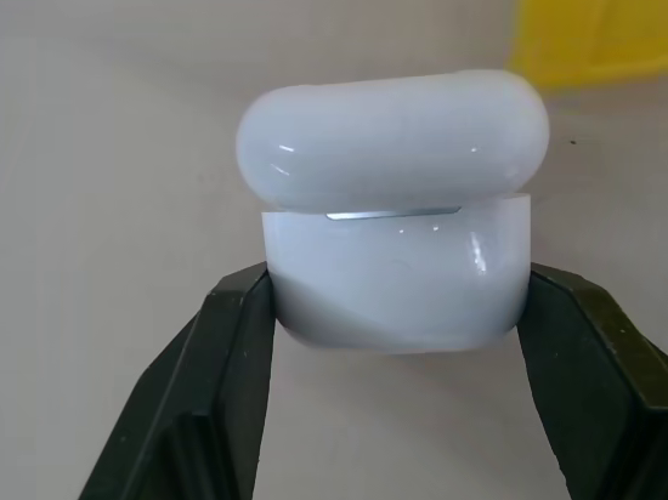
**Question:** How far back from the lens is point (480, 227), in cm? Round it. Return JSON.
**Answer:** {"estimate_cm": 8}

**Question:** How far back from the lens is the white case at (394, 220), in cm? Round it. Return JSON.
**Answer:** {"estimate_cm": 8}

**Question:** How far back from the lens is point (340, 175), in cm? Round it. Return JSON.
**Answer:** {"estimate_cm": 7}

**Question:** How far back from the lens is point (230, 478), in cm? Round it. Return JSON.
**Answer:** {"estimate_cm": 7}

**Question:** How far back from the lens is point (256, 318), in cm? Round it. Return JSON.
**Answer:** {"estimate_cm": 8}

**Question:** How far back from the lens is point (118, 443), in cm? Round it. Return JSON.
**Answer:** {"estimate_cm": 6}

